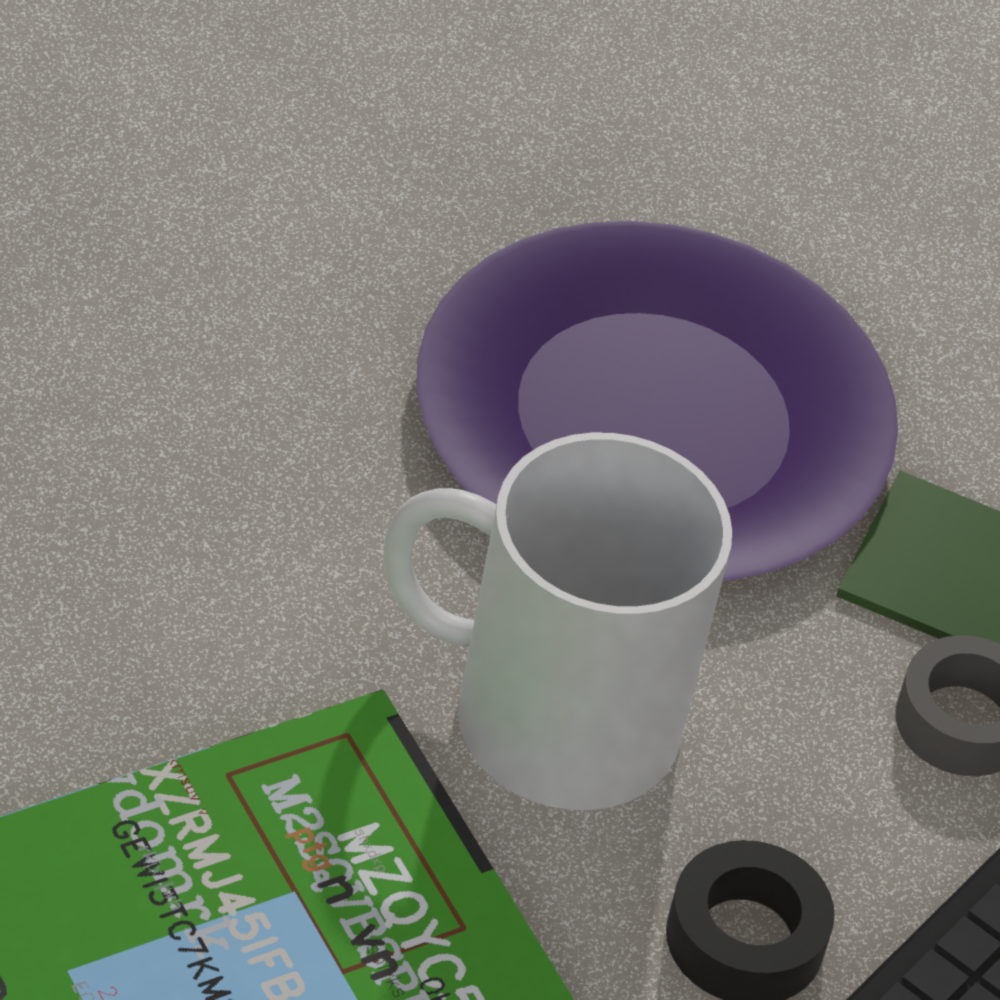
Operator: How far off is the mug at pixel (561,656) from the plate at pixel (666,375)? Tell me briefly.
Robot: Around 0.22 m.
Operator: Checking: how far is the plate at pixel (666,375) from my camera right now? Tell me briefly.
Robot: I'd estimate 1.62 m.
Operator: Find the distance between the mug at pixel (561,656) and the camera. Tell me briefly.
Robot: 1.42 m.
